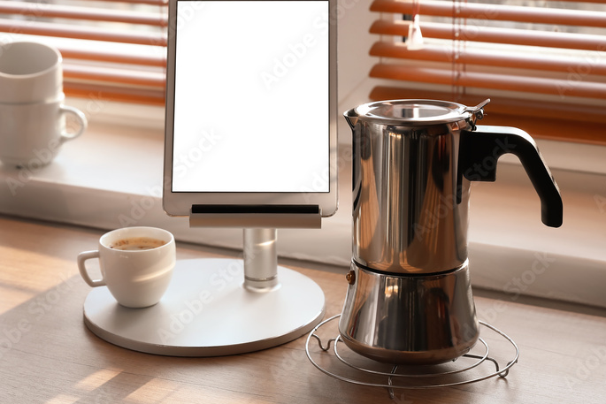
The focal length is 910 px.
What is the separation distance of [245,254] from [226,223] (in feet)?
0.32

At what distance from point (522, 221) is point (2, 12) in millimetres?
1080

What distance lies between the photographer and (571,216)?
127 centimetres

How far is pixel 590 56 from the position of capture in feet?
4.51

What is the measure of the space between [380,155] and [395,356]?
0.67 feet

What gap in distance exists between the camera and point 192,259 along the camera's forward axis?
122 cm

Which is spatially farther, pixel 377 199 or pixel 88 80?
pixel 88 80

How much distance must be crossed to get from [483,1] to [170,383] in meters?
0.80

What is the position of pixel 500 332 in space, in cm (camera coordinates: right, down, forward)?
(22, 15, 103)

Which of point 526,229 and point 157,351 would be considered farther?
point 526,229

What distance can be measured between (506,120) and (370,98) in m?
0.22

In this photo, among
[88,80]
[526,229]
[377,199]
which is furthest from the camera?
[88,80]

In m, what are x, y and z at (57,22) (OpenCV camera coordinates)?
(-0.50, -0.36, 1.81)

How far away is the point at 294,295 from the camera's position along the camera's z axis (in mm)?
1112

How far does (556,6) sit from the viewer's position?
1.39m

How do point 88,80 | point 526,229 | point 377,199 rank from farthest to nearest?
point 88,80 > point 526,229 > point 377,199

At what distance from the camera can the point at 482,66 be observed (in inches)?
57.4

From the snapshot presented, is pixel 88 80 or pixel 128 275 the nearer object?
pixel 128 275

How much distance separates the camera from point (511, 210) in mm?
1294

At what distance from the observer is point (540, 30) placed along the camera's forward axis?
4.63ft

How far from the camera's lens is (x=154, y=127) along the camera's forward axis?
1.67 metres

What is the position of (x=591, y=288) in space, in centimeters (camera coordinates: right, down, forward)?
(35, 10, 112)

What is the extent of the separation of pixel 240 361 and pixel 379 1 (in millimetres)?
693
